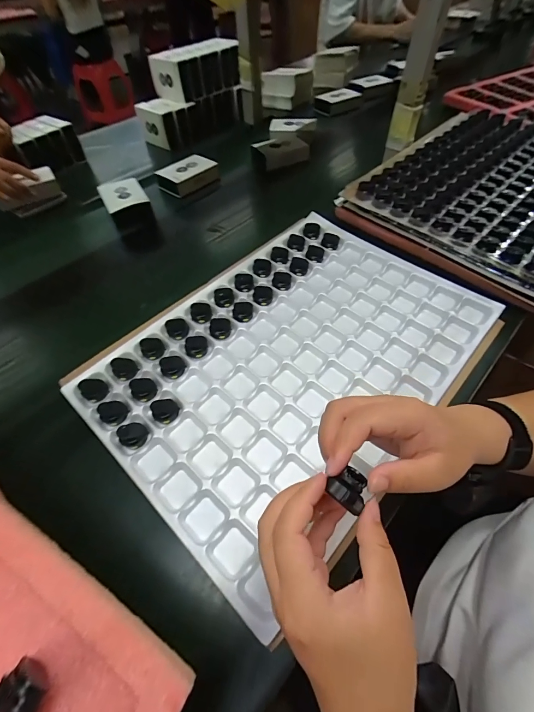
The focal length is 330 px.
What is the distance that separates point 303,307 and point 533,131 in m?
0.652

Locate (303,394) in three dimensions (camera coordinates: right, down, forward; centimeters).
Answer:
(4.7, 4.9, 41.7)

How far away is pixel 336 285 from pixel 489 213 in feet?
0.899

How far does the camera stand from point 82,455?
1.364 feet

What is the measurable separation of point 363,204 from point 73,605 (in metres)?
0.631

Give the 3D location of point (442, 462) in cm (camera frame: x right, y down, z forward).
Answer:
(12.0, 7.3, 22.2)

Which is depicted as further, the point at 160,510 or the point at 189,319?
the point at 189,319

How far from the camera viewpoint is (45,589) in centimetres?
19.7

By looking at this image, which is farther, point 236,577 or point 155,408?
point 155,408

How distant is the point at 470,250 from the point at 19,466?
66.6 cm

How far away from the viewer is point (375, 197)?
0.559m

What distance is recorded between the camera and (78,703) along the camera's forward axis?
0.587ft

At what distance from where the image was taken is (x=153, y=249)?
65.8 cm

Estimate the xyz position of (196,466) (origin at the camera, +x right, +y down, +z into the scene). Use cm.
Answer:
(-8.0, 12.4, 36.6)

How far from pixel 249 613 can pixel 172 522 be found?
106mm

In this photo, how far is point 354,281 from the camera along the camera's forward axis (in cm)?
53.1

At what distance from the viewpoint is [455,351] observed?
44.5 cm

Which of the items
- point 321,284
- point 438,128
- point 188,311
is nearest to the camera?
point 188,311

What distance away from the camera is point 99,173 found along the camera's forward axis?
85.0 centimetres

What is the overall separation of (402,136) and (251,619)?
0.854m

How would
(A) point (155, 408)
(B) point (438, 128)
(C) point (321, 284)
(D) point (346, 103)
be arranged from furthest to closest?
(D) point (346, 103) → (B) point (438, 128) → (C) point (321, 284) → (A) point (155, 408)

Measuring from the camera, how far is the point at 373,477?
0.676 ft

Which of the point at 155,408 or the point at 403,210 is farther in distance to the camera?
the point at 403,210
